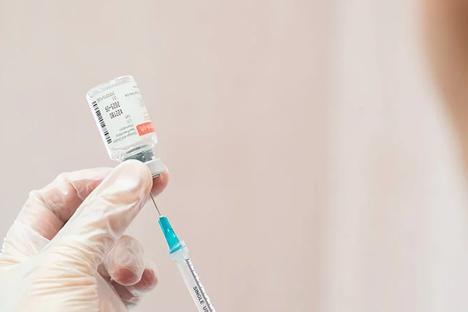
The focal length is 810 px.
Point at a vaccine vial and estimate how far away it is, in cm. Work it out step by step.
Location: (125, 123)
Edge pixels: (104, 83), (153, 176)
Apparent size = sqrt((153 - 104)**2 + (176 - 83)**2) = 105 px
Real size ~ 4.4 cm
Distance from the camera = focal length * real size / apparent size = 810 * 4.4 / 105 = 33.9 cm
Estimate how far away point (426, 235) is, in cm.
44.3
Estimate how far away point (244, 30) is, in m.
0.476
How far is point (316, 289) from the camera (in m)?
0.491
